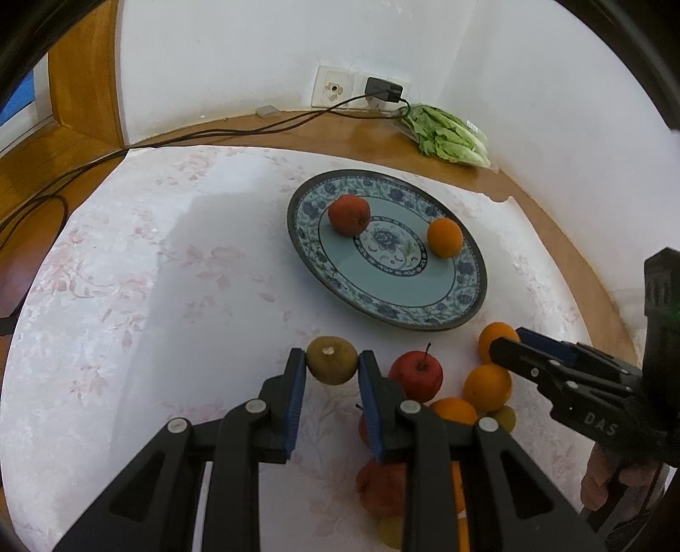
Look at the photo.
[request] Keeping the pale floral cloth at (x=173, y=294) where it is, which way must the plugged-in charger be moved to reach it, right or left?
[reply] Left
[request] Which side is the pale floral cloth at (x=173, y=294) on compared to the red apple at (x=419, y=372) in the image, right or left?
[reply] Left
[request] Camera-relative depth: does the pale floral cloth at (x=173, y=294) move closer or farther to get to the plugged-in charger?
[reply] Farther
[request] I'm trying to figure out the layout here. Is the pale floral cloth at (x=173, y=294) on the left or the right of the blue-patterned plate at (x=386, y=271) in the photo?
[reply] Left
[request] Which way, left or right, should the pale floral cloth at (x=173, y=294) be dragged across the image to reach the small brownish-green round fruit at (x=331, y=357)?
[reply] Right
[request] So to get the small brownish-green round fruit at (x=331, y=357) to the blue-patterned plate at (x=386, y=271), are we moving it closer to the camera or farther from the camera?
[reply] Farther
